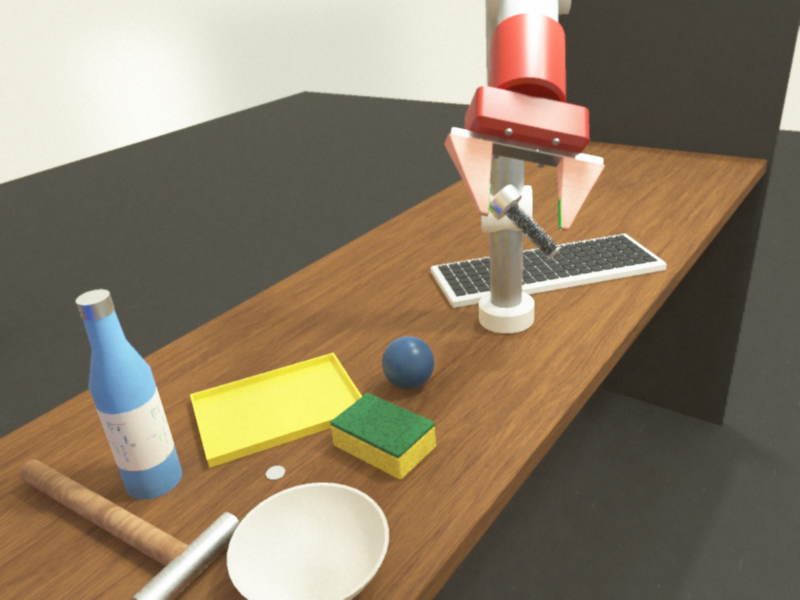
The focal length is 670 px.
From where the picture was taken, the tray located at (272, 408) is about 84 centimetres away.
The camera is separated from the keyboard located at (554, 271) by 108 centimetres.
Of the spot at (608, 215) and the bottle located at (128, 403), the more remote from the camera is the spot at (608, 215).
In the depth comparison of the spot at (556, 211) and the hammer located at (138, 532), the closer one is the hammer located at (138, 532).
The spot at (608, 215) and the keyboard located at (554, 271) are 30 centimetres apart.
The depth of the spot at (621, 500) exceeds that of the spot at (498, 217) by 121 centimetres.
Comparing how far the spot at (452, 287) and the spot at (343, 521) are from the camera, the nearer is the spot at (343, 521).
